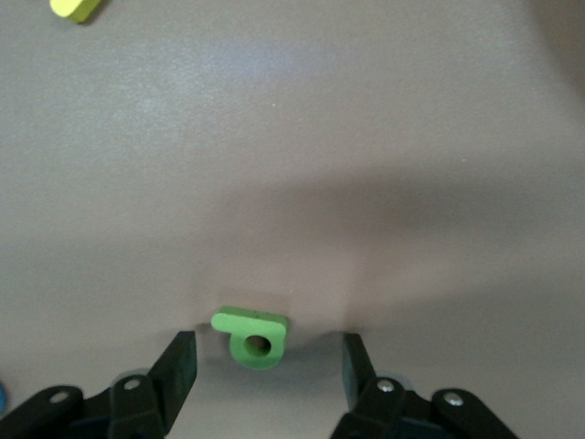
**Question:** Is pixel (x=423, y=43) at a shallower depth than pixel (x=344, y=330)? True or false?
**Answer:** true

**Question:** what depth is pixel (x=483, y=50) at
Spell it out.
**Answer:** thirteen centimetres

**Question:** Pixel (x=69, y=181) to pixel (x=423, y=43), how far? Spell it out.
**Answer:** fifteen centimetres

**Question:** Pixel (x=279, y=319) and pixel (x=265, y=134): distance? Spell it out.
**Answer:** eight centimetres

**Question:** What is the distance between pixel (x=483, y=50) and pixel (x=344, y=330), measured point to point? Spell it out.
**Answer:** twelve centimetres

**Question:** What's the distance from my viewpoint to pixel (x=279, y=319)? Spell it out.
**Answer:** fifteen centimetres

